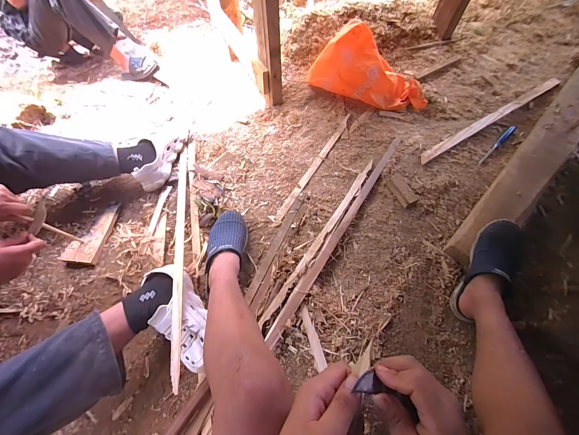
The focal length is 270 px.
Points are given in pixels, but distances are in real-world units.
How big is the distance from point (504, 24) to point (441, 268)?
4.561 ft

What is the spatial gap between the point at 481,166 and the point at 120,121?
1562 millimetres

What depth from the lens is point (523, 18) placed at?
4.242 feet

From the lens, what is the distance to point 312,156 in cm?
93.7

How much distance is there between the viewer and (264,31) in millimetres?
830

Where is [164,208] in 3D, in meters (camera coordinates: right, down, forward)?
(-0.390, -0.029, 0.847)

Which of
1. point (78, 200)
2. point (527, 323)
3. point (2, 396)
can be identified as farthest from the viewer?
point (78, 200)

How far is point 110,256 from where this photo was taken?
0.776 m

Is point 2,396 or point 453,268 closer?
point 2,396

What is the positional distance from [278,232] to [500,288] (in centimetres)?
56.2

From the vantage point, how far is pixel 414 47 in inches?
47.74

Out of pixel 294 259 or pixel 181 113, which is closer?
pixel 294 259

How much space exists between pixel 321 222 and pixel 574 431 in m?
0.801

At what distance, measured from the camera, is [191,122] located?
4.056ft

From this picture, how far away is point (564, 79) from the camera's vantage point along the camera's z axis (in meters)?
1.070

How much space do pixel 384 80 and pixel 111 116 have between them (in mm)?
1309

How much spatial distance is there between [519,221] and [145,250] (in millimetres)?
1034

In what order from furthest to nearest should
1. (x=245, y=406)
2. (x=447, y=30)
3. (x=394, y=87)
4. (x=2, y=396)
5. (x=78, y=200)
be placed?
(x=447, y=30) > (x=394, y=87) > (x=78, y=200) > (x=2, y=396) > (x=245, y=406)

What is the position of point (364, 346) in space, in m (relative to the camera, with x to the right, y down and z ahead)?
(0.181, 0.308, 0.646)

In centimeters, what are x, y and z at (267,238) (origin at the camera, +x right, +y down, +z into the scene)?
(-6.4, 6.1, 79.4)

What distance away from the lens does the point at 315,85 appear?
1040 mm

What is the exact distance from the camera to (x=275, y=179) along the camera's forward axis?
903 millimetres

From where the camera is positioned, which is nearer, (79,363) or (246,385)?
(246,385)
